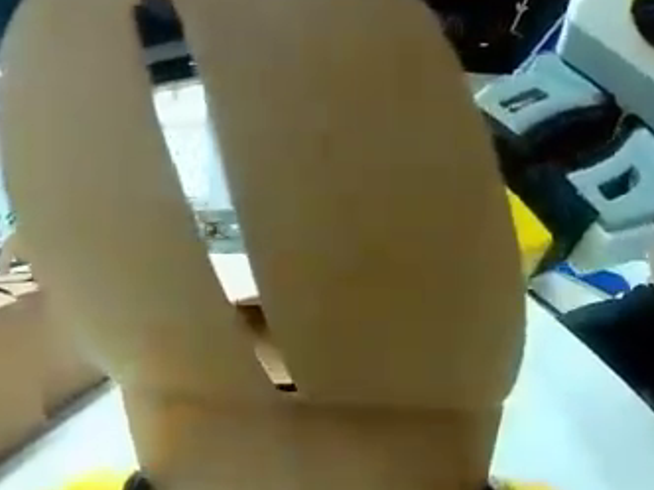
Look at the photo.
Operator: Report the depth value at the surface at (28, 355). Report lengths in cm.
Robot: 18.7
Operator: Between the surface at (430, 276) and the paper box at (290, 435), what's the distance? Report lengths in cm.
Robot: 4.5
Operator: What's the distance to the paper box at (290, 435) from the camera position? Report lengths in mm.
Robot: 81
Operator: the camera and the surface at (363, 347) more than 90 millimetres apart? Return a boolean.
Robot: false
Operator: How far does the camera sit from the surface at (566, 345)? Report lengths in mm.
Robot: 339
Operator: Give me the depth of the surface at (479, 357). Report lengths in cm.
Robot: 6.9
